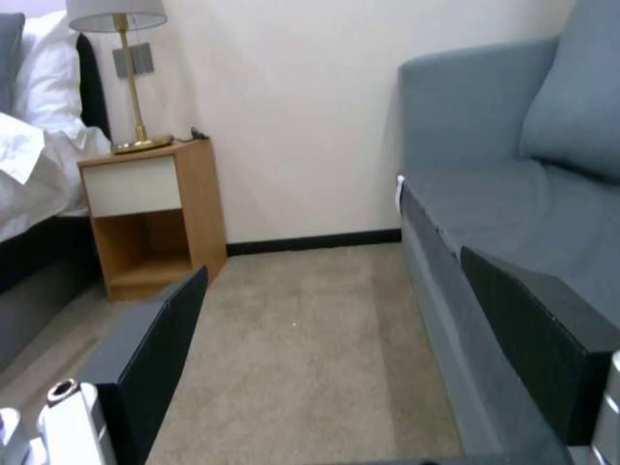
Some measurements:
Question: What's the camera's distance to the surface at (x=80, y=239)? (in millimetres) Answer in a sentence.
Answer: In this image, the depth of the surface at (x=80, y=239) is roughly 1242 millimetres.

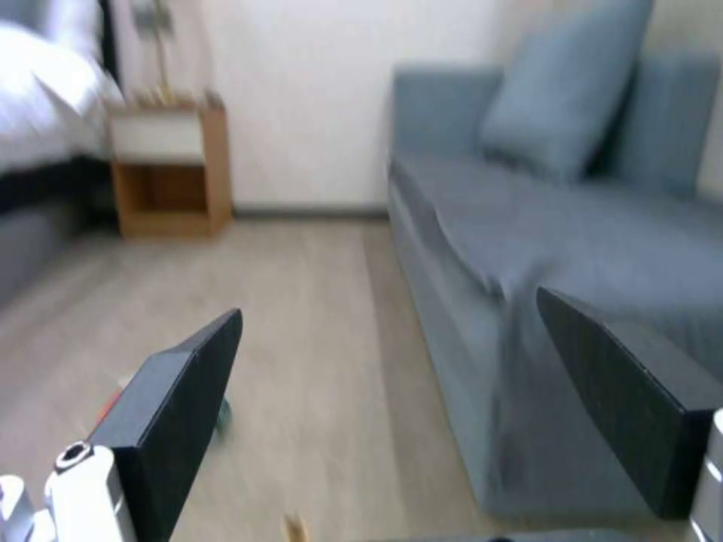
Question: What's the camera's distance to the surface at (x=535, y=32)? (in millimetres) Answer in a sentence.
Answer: In this image, the depth of the surface at (x=535, y=32) is roughly 1446 millimetres.

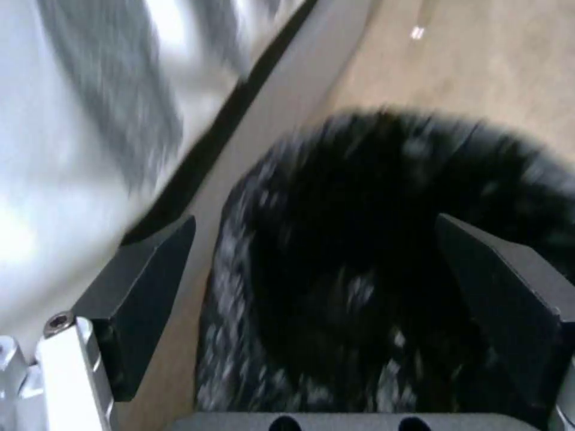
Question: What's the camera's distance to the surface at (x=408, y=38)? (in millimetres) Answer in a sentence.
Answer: In this image, the depth of the surface at (x=408, y=38) is roughly 851 millimetres.

